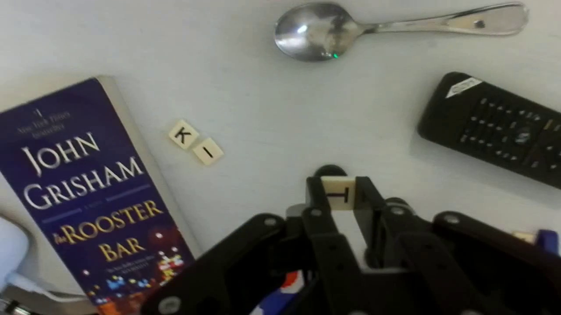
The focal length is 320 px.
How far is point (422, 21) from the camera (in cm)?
23.9
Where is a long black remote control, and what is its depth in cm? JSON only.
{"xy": [495, 131], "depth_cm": 24.6}
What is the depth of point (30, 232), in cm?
28.6
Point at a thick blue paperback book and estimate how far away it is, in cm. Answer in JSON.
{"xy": [87, 187], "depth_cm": 24.5}
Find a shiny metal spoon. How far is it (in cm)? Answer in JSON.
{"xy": [346, 29], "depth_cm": 23.0}
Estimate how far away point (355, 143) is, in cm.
27.1
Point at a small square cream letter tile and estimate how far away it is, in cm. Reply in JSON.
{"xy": [338, 199], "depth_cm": 16.5}
